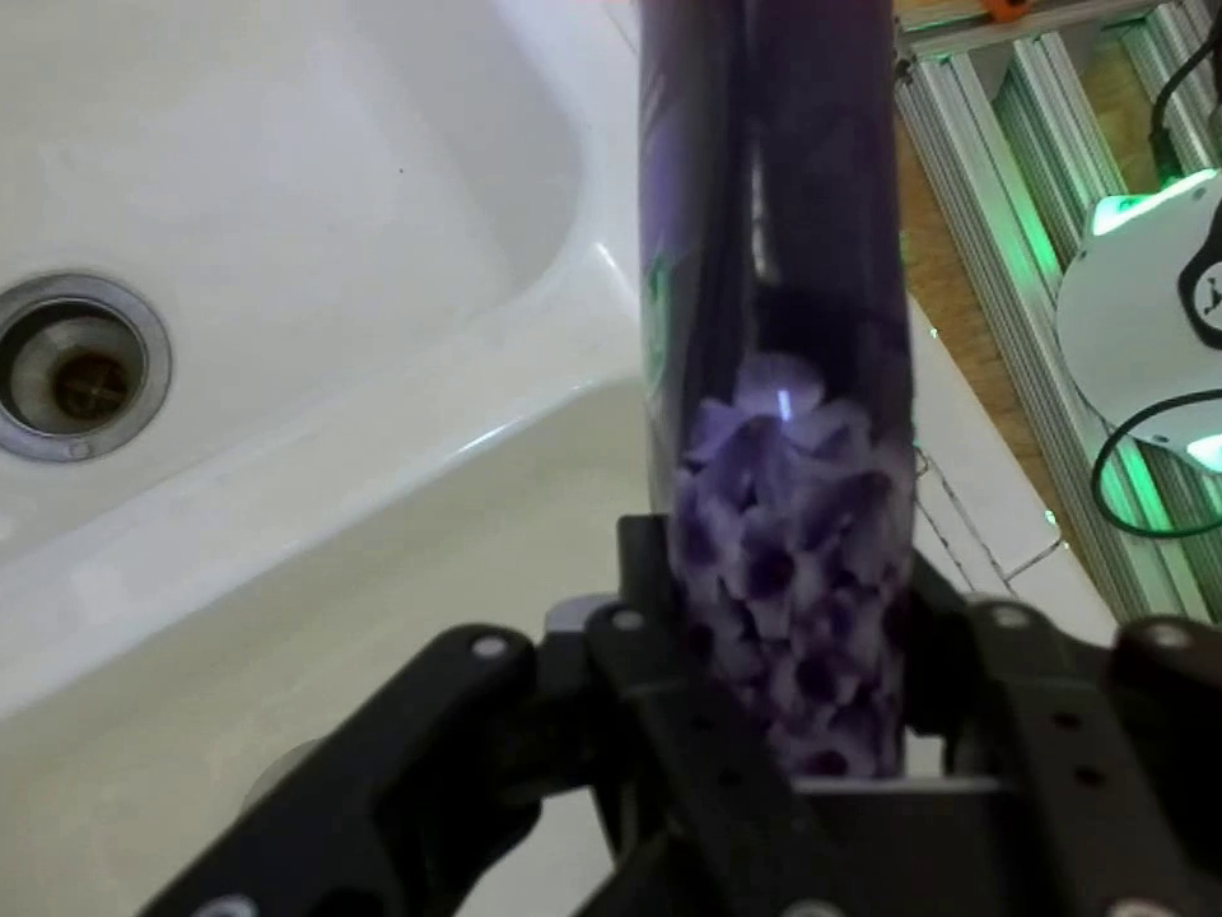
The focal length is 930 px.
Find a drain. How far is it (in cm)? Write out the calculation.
Pixel: (63, 352)
Edges: (64, 274), (64, 461)
Size in the image = 461 - 274 = 187 px
Actual size: about 11.1 cm
Depth = focal length * actual size / size in the image = 930 * 11.1 / 187 = 55.2 cm
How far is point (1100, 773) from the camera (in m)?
0.090
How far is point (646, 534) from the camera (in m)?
0.157
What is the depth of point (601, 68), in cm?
42.2
